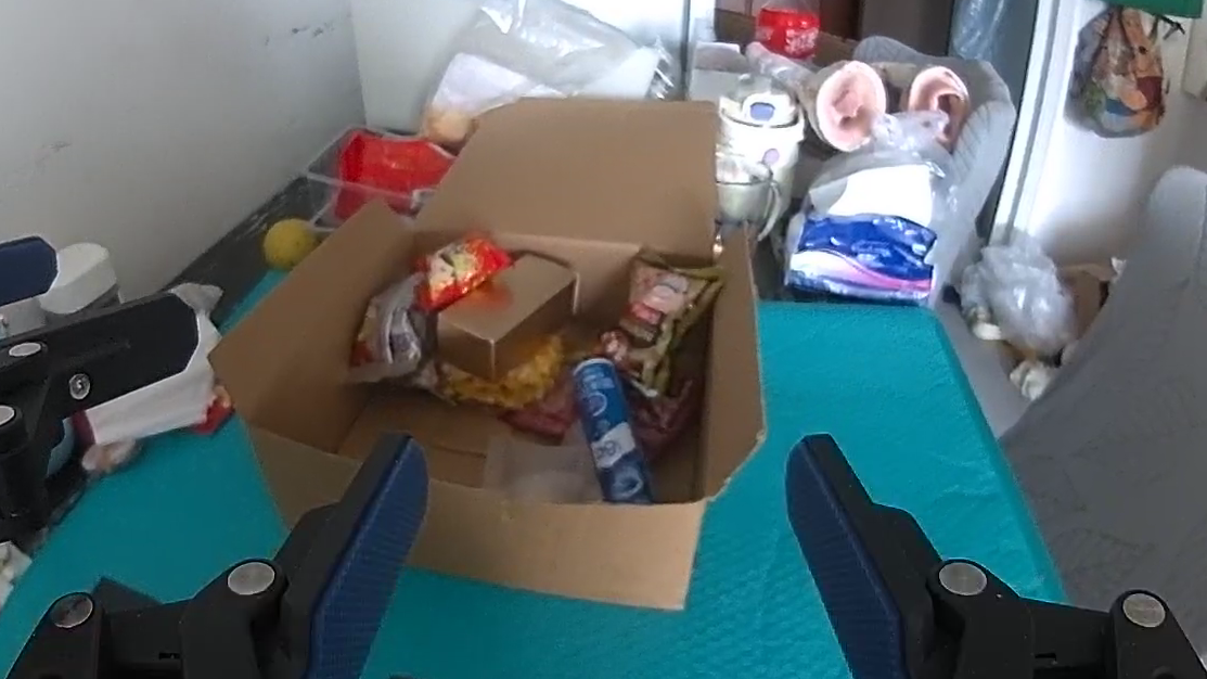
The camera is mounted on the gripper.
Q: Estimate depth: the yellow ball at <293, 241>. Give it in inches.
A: 23.1 in
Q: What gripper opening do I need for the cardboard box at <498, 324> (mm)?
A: 53 mm
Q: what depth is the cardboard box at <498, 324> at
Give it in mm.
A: 401 mm
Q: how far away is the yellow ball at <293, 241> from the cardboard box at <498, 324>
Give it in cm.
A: 30.3 cm
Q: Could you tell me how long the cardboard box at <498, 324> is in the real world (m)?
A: 0.105 m
